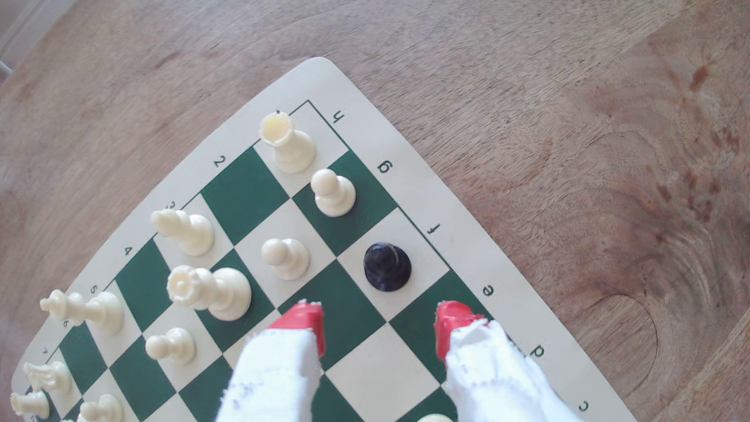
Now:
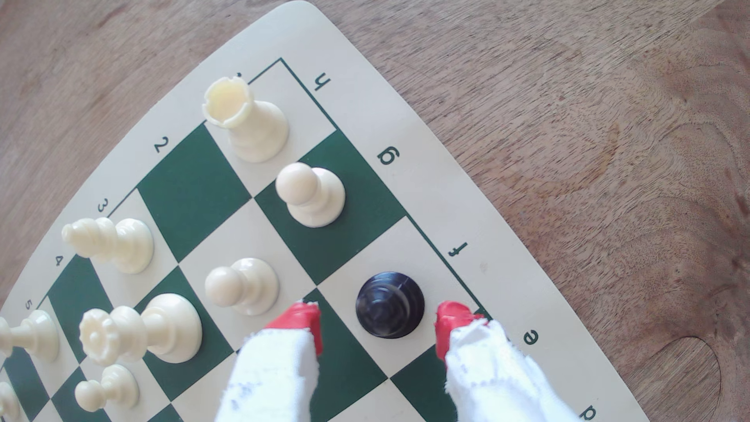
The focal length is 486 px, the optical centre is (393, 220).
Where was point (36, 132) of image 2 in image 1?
[102, 151]
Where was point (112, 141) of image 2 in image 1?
[176, 159]
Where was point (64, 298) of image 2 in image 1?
[131, 280]
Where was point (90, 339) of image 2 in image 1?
[177, 286]
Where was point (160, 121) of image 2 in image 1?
[217, 144]
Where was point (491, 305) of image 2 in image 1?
[458, 267]
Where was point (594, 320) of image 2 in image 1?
[536, 279]
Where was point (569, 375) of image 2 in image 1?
[520, 319]
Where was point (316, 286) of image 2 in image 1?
[336, 257]
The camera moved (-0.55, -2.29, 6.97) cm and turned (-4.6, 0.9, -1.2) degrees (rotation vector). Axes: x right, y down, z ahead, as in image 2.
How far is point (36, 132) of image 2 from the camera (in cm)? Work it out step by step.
In image 1: (102, 151)
Lens distortion: too large to triangulate
Estimated depth ≈ 17.3 cm
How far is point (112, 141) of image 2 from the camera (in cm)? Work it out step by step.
In image 1: (176, 159)
Lens distortion: too large to triangulate
Estimated depth ≈ 16.8 cm
